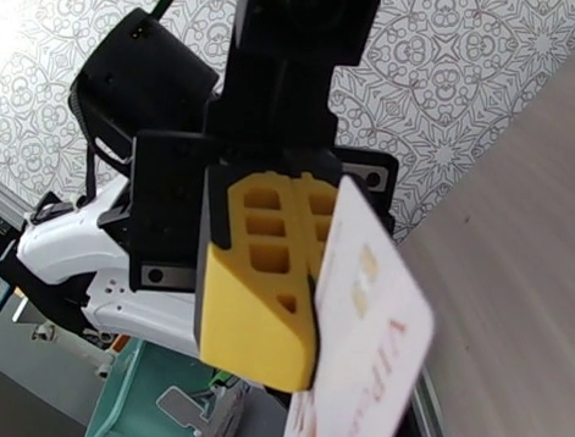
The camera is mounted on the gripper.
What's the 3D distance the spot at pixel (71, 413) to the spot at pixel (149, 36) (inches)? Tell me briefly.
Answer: From the spot at pixel (71, 413) to the spot at pixel (149, 36) it is 70.2 in.
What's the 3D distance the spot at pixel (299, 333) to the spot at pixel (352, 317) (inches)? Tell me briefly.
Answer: From the spot at pixel (299, 333) to the spot at pixel (352, 317) it is 0.9 in.
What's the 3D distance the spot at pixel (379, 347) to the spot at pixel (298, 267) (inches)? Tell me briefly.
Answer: From the spot at pixel (379, 347) to the spot at pixel (298, 267) it is 2.1 in.
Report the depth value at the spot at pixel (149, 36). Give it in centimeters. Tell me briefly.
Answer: Along the camera's viewing axis, the spot at pixel (149, 36) is 23.5 cm out.
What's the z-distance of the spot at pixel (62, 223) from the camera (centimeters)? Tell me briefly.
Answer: Measured from the camera, the spot at pixel (62, 223) is 41.2 cm away.
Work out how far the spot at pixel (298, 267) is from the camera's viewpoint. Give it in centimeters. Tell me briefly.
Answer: The spot at pixel (298, 267) appears at a camera distance of 13.2 cm.
